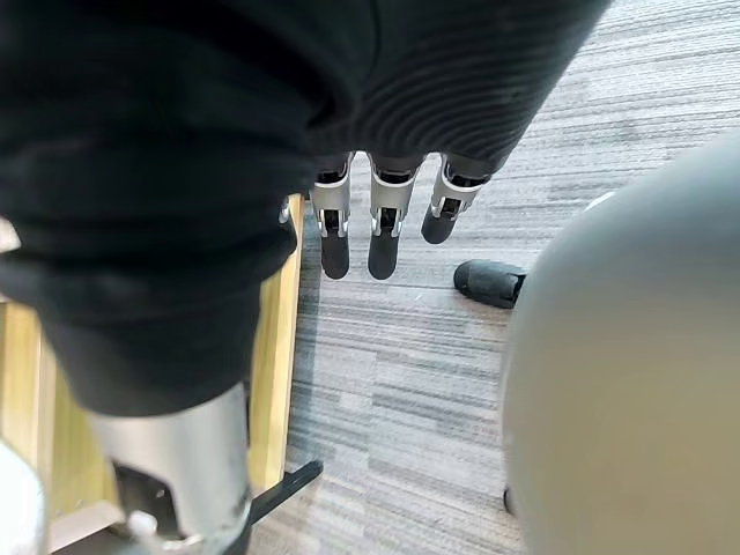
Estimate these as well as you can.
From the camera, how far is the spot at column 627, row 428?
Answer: 11.4 centimeters
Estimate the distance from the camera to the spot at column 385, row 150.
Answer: 7.2 centimeters
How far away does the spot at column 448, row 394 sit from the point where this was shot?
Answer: 57.0 centimeters
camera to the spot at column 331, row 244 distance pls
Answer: 15.2 centimeters
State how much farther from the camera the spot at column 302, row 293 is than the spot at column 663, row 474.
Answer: 61.1 centimeters
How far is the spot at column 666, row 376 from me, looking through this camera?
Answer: 10.9 centimeters
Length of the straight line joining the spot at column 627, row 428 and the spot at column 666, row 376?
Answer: 2.1 centimeters
